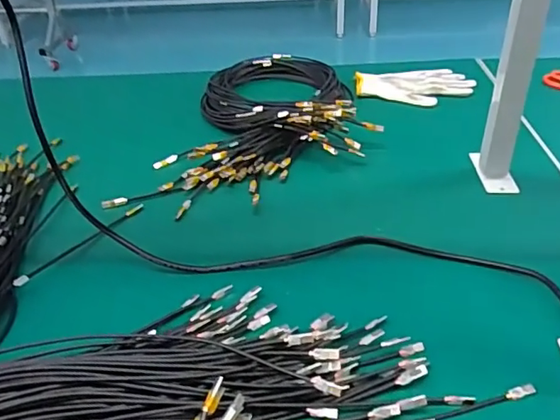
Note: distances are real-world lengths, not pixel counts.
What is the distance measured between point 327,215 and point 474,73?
19.88 inches

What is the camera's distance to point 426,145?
0.764 m

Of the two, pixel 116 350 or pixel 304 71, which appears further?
pixel 304 71

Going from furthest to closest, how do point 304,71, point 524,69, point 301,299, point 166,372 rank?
point 304,71, point 524,69, point 301,299, point 166,372

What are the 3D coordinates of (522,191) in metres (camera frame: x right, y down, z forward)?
(0.303, -0.023, 0.683)

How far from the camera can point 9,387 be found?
453mm

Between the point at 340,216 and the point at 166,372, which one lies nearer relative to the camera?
the point at 166,372

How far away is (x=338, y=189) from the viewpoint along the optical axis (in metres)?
0.719

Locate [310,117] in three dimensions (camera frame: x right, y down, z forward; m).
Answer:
(0.043, -0.132, 0.771)

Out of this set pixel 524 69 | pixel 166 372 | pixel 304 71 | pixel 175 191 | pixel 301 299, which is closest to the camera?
pixel 166 372

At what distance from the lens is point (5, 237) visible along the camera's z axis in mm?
636

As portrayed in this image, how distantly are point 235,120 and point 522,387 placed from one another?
57.0cm

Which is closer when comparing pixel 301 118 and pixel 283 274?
pixel 283 274

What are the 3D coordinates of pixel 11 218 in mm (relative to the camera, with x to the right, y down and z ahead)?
(-337, 11, 678)

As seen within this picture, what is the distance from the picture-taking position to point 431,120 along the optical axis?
0.824 m

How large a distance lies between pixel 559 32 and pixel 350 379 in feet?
7.277

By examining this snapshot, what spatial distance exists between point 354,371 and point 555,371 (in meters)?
0.169

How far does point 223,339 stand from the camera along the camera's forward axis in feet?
1.631

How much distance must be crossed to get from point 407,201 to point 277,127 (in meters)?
0.223

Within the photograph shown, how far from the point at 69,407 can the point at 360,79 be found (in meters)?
0.746

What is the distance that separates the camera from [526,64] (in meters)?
0.625

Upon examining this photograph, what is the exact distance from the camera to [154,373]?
45.9 centimetres

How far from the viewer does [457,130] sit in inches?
31.12
